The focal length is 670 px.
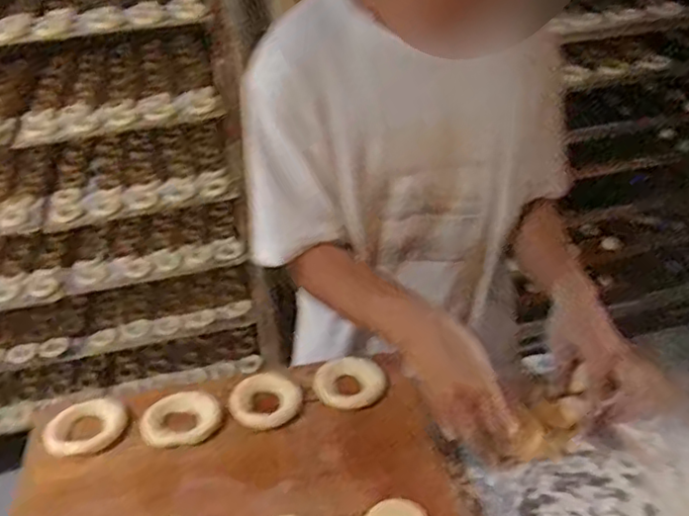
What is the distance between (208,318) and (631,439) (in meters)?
1.204

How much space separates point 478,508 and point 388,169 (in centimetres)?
40.9

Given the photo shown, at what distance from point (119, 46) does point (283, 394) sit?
46.57 inches

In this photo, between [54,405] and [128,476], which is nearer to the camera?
[128,476]

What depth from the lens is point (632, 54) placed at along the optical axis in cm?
96.5

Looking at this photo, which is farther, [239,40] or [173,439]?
[239,40]

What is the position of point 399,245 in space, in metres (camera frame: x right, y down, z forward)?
(0.072, -0.016, 0.879)

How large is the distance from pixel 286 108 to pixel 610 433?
1.720 ft

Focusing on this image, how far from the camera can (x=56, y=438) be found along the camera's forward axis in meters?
0.714

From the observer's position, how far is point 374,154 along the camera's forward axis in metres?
0.824

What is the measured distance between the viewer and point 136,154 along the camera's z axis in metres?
1.664

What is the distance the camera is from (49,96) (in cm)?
160.4

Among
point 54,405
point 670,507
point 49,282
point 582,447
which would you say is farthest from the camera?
point 54,405

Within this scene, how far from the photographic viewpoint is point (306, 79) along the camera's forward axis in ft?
2.505

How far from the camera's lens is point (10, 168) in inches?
64.88

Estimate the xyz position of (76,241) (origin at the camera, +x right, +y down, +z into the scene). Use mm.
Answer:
(-698, -43, 1738)

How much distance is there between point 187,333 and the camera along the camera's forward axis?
1.741 metres

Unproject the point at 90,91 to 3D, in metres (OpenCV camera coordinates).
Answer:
(-0.621, -0.408, 1.631)

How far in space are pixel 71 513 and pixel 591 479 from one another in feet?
1.740

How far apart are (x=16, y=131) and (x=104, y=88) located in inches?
13.01

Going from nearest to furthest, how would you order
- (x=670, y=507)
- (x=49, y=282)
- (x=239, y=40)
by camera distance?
1. (x=670, y=507)
2. (x=239, y=40)
3. (x=49, y=282)

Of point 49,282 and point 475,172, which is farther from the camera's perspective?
point 49,282

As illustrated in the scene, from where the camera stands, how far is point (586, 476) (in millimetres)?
707
